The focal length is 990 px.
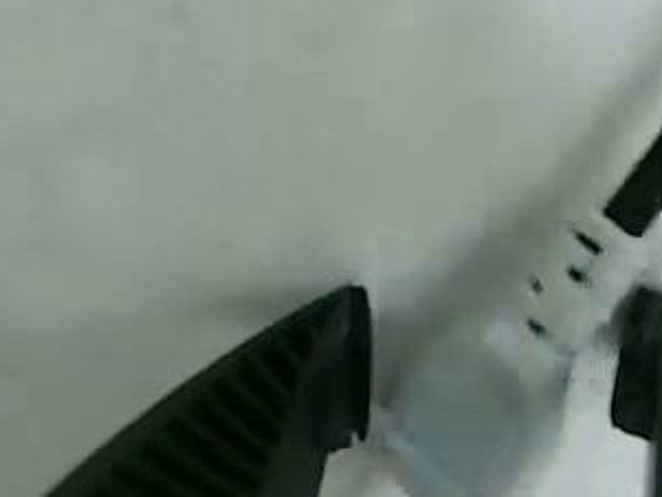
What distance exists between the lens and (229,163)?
124 millimetres

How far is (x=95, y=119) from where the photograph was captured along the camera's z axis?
0.122 m

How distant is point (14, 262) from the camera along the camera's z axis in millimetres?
133

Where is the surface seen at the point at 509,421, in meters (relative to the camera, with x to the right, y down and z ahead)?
(0.022, 0.022, 0.124)

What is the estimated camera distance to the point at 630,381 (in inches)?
4.60

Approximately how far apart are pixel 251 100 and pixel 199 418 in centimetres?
3.8

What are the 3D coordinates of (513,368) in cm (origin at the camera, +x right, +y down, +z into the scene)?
(2.3, 1.5, 12.4)

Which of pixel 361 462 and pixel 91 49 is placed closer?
pixel 91 49

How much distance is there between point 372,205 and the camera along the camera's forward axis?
126 millimetres

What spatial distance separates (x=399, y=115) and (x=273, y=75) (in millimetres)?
16

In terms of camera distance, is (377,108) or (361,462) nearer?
(377,108)

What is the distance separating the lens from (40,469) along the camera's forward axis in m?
0.150

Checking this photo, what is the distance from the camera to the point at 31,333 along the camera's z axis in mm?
138

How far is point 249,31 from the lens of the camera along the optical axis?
0.380 ft

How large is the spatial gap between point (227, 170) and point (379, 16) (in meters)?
0.027

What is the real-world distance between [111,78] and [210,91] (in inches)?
0.45
